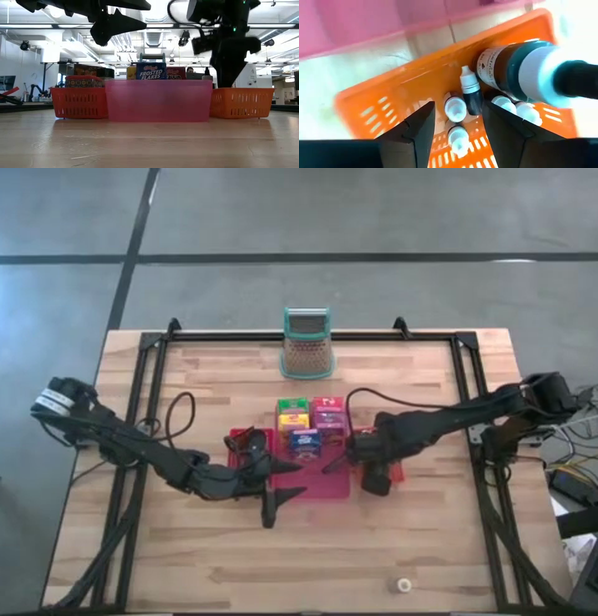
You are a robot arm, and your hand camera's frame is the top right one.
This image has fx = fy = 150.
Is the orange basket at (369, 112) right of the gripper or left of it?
Left.
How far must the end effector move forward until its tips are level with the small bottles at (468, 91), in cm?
Roughly 3.4 centimeters.
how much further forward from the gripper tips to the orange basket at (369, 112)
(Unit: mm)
Roughly 6 millimeters.
